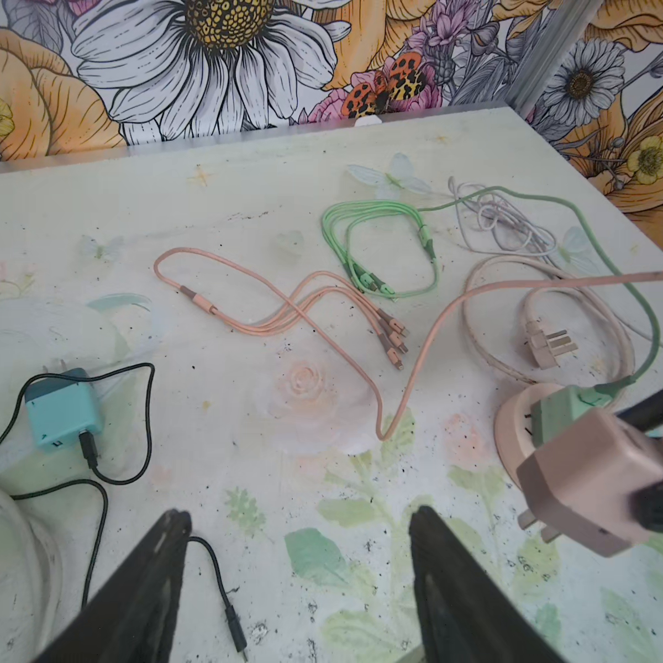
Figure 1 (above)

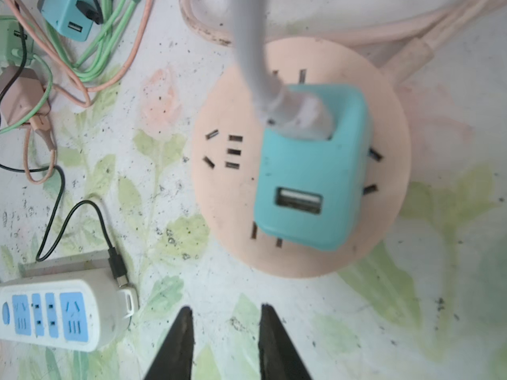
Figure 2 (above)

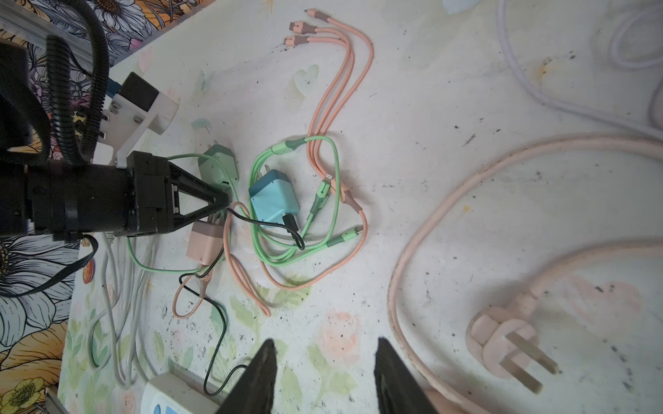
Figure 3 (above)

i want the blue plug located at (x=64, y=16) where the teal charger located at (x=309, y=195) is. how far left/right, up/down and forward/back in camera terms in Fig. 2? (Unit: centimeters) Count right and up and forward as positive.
(15.5, -12.4, -15.2)

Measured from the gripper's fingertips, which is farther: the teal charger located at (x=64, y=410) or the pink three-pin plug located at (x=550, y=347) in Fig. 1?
pink three-pin plug

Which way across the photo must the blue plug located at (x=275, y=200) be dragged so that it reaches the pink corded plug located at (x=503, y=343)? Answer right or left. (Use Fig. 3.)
right

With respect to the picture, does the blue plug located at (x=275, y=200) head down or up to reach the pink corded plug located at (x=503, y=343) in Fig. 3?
down

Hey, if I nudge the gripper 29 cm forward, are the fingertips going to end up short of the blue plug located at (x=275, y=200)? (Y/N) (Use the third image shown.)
N

